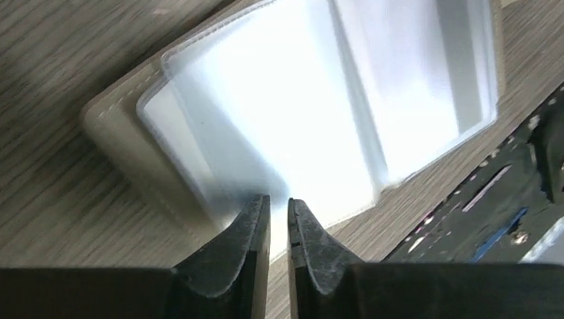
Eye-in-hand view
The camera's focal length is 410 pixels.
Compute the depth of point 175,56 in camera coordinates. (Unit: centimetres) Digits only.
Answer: 11
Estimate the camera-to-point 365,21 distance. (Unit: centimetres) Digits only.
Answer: 13
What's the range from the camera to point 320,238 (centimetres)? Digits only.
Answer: 10
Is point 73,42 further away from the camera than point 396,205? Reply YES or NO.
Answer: NO
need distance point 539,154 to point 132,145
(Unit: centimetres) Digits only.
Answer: 23
